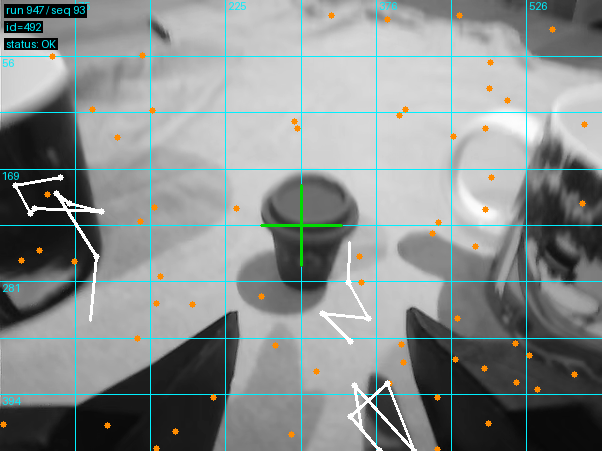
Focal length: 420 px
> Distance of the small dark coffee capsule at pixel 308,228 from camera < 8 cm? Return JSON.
{"value": false}
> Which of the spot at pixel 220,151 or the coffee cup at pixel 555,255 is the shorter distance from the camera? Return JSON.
{"value": "coffee cup at pixel 555,255"}
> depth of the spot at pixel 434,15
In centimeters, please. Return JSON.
{"value_cm": 48.7}
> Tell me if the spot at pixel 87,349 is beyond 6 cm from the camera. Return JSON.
{"value": true}
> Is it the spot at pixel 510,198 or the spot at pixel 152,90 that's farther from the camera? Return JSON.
{"value": "spot at pixel 152,90"}
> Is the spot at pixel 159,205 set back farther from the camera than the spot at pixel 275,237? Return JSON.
{"value": true}
